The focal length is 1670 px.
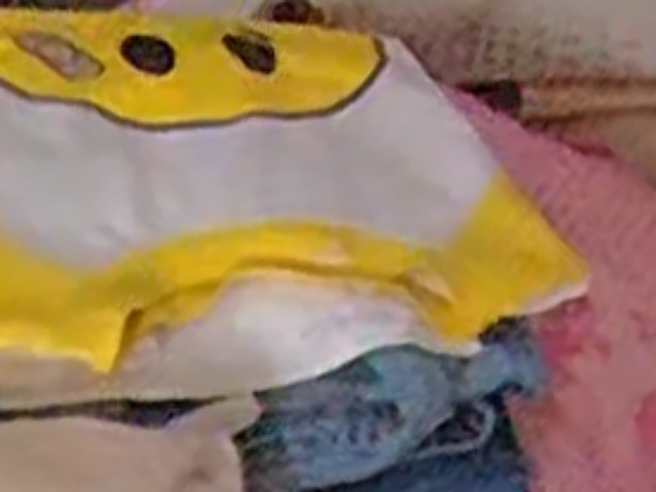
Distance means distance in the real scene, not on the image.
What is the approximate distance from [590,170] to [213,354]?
36.9cm

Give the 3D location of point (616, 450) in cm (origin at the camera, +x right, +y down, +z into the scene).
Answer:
(12.5, 8.9, 72.0)

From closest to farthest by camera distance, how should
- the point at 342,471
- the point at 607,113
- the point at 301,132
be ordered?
1. the point at 342,471
2. the point at 301,132
3. the point at 607,113

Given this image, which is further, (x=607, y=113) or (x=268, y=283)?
(x=607, y=113)

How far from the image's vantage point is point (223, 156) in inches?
26.62

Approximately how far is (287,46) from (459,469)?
0.216 meters

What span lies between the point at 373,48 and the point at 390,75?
0.024 metres

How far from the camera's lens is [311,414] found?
621 mm

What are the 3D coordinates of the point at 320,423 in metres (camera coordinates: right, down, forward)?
(-0.002, 0.065, 0.620)

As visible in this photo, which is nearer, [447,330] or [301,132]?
[447,330]

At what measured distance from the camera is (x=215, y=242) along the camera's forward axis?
0.648 m

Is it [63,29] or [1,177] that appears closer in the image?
[1,177]

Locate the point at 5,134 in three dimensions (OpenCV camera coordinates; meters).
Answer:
(-0.126, -0.044, 0.668)

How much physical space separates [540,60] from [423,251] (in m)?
0.314

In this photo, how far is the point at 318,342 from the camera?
62.6 cm

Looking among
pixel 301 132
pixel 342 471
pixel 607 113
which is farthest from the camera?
pixel 607 113

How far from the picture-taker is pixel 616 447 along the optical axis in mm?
720

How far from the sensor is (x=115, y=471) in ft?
1.794

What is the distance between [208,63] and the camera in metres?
0.732

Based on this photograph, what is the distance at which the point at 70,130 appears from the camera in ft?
2.225

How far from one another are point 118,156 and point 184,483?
155 millimetres

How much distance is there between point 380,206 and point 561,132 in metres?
0.284

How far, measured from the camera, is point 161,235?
0.645m
